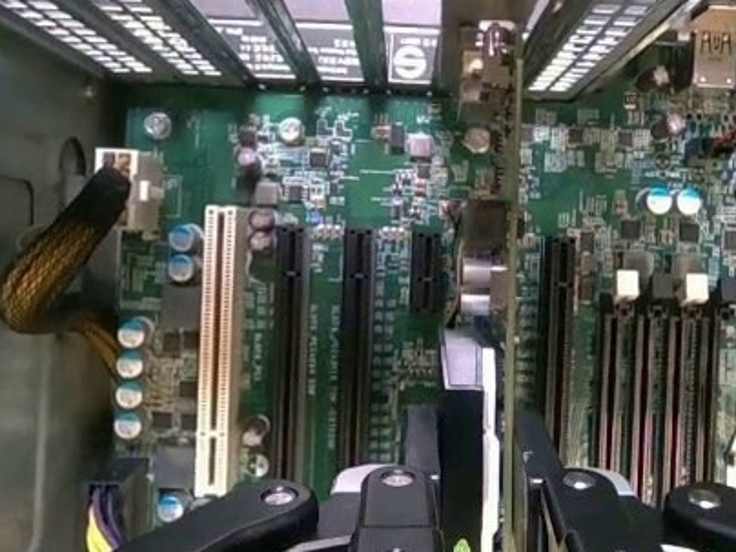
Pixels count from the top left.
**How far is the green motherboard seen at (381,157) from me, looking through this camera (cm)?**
approximately 22.6cm

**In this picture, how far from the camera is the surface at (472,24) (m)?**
approximately 0.157m

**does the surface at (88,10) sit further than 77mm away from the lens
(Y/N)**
Y

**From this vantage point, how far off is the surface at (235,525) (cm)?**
approximately 10.0cm

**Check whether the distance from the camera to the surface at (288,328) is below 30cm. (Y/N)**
Y

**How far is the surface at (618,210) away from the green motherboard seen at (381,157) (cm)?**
approximately 7.7cm

